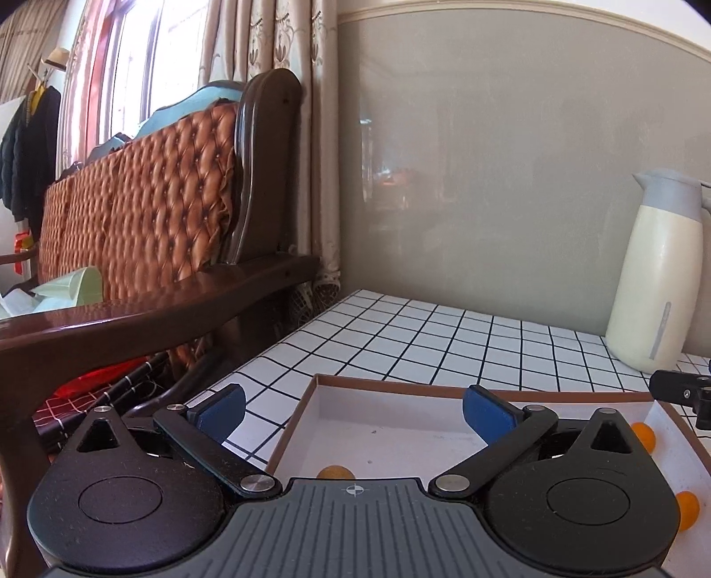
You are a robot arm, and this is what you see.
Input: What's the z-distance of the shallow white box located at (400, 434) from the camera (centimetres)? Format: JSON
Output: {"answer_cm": 25.6}
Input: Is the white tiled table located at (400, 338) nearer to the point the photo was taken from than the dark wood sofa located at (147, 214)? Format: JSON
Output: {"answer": true}
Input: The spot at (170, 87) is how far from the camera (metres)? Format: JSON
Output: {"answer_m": 0.890}
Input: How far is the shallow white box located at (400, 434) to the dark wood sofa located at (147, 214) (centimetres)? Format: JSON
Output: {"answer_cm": 61.4}
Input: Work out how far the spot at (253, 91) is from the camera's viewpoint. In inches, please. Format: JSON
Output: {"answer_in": 16.9}
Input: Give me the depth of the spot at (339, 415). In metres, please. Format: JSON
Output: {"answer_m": 0.265}
